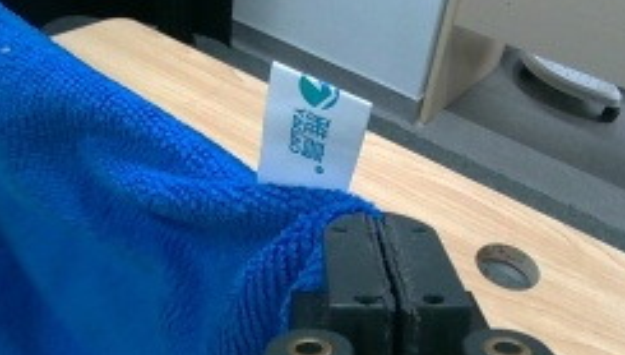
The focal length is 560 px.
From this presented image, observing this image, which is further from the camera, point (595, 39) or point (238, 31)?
point (238, 31)

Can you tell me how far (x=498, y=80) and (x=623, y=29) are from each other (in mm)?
725

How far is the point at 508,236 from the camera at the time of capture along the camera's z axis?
450mm

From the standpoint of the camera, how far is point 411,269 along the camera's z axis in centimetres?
8.6

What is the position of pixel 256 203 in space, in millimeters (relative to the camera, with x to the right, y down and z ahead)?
(-12, 5, 116)

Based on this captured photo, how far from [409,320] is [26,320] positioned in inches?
11.65

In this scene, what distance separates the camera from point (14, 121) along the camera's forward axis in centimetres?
16.3

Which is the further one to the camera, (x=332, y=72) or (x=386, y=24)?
(x=332, y=72)

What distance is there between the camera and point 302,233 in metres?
0.113

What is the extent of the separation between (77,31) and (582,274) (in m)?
0.595

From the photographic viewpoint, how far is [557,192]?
59.10 inches

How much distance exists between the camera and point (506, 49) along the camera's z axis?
7.153 feet

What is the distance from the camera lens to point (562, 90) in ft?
6.111

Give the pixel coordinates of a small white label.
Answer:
(312, 144)

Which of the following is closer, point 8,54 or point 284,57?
point 8,54

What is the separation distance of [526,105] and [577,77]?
0.587 ft

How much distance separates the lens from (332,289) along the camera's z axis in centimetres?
8.1

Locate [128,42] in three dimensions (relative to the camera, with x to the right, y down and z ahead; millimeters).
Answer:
(-210, -154, 657)
